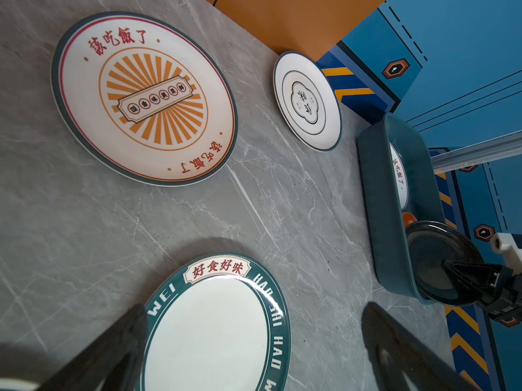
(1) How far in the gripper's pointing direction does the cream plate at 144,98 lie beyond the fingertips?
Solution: 191 millimetres
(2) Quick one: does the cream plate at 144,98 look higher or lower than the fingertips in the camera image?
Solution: higher
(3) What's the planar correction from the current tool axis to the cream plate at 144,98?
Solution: 120 millimetres left, 63 millimetres up
